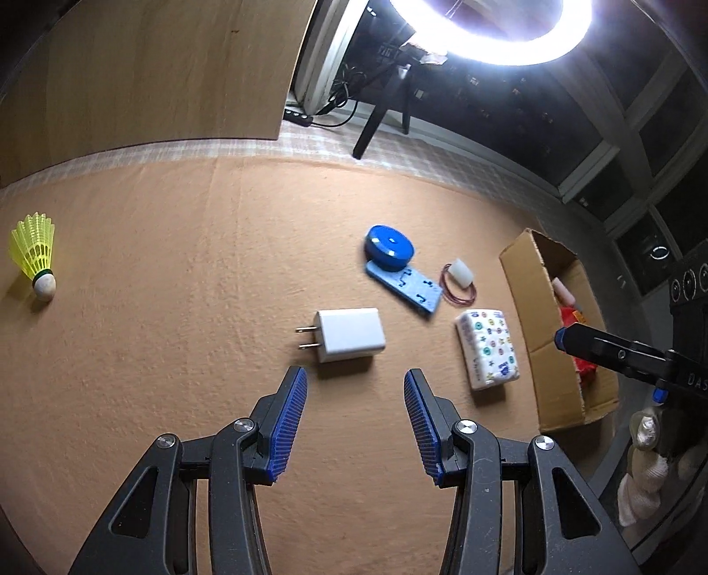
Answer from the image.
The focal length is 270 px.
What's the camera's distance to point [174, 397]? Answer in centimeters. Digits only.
15.0

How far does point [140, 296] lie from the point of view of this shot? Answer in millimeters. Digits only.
170

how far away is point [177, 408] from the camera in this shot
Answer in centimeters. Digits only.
14.7

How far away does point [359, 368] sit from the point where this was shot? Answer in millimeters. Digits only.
208

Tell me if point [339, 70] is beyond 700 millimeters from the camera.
Nope.

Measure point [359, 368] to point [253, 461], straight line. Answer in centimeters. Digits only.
14.5

